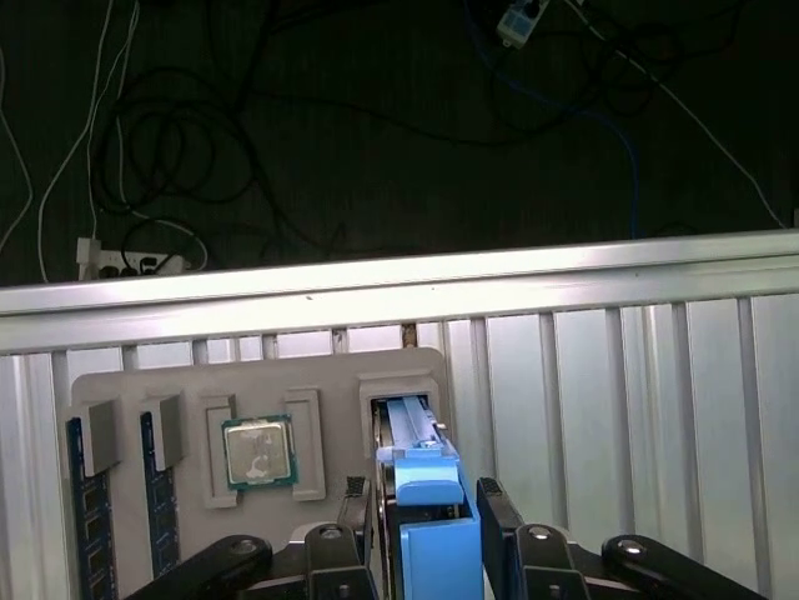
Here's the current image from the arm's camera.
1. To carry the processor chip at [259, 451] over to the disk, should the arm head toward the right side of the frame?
yes
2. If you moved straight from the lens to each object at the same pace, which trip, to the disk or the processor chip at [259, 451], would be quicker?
the disk
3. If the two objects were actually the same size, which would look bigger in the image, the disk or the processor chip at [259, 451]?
the disk
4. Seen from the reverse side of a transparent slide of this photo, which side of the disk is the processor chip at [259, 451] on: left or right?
right
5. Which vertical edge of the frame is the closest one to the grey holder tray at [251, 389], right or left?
left
